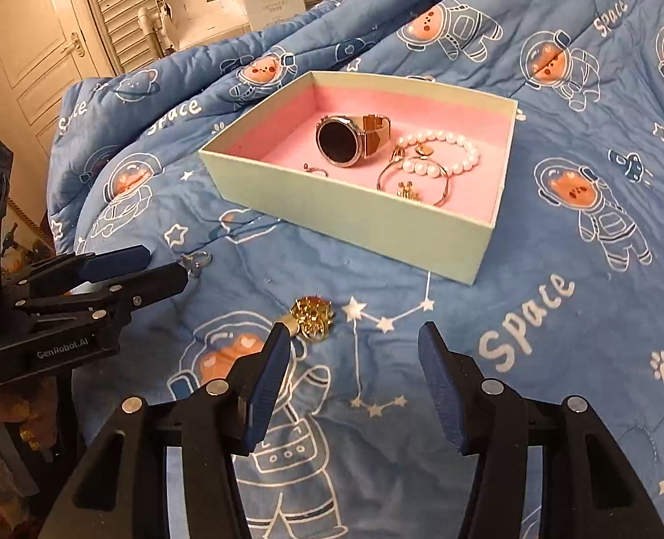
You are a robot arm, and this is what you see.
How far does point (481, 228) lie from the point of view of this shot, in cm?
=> About 11.9 centimetres from the camera.
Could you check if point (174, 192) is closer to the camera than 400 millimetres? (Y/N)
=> Y.
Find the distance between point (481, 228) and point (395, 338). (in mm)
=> Looks like 68 millimetres.
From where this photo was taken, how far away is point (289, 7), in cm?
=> Approximately 41.7 centimetres.
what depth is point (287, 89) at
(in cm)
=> Looks like 24.1 centimetres.
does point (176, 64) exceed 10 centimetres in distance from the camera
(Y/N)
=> Y.
